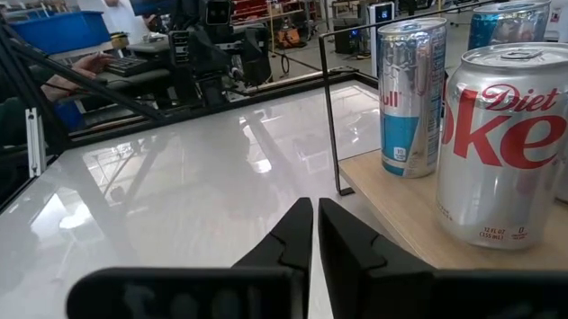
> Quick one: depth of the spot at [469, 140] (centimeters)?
That's 16.5 cm.
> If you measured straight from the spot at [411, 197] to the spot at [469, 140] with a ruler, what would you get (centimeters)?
Roughly 9.7 cm.
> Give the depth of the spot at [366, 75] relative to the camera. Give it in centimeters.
I'd estimate 74.9 cm.
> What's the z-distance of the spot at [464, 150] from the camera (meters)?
0.169 m.
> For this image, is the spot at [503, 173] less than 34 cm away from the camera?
Yes
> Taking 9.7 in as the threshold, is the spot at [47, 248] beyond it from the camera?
Yes
